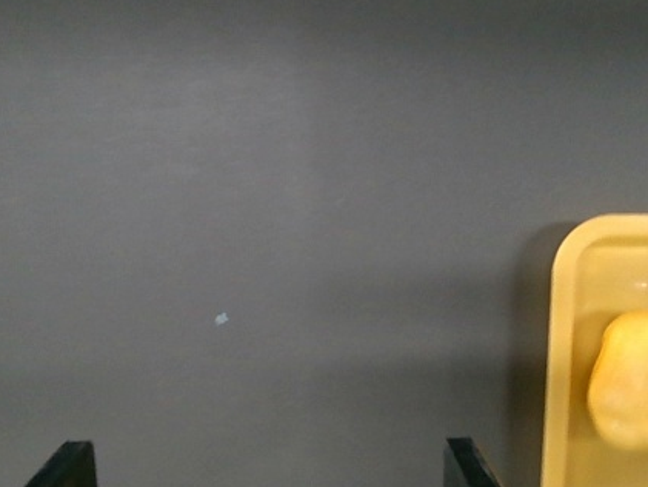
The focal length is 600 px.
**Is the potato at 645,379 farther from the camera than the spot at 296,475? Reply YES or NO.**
NO

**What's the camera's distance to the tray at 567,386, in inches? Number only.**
15.7

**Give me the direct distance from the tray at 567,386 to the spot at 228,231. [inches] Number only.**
9.9

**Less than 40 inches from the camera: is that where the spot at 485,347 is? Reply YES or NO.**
YES

